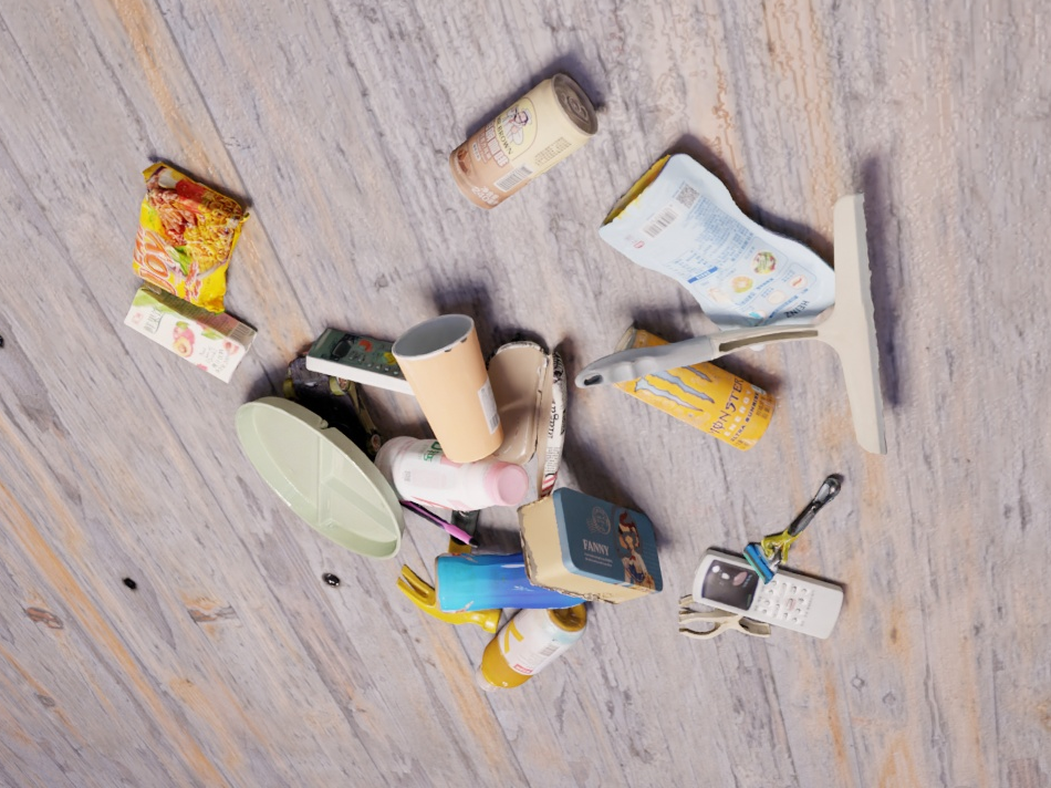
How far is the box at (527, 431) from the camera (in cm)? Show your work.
Opposite edges: (525, 339), (533, 500)
True size ≈ 15.5 cm
Apparent size = √((533 − 525)² + (500 − 339)²) = 161 px
Focal length ≈ 1020 px
Depth = focal length × true size ÷ apparent size = 1020 × 15.5 ÷ 161 = 98.2 cm
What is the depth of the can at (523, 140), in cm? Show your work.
Opposite edges: (460, 190), (586, 95)
True size ≈ 12.7 cm
Apparent size = √((586 − 460)² + (190 − 95)²) = 158 px
Depth = focal length × true size ÷ apparent size = 1020 × 12.7 ÷ 158 = 82.0 cm
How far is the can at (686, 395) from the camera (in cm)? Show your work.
Opposite edges: (617, 349), (769, 425)
True size ≈ 15.3 cm
Apparent size = √((769 − 617)² + (425 − 349)²) = 170 px
Depth = focal length × true size ÷ apparent size = 1020 × 15.3 ÷ 170 = 91.8 cm
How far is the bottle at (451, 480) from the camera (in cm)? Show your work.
Opposite edges: (376, 456), (525, 501)
True size ≈ 15.4 cm
Apparent size = √((525 − 376)² + (501 − 456)²) = 156 px
Depth = focal length × true size ÷ apparent size = 1020 × 15.4 ÷ 156 = 100.7 cm
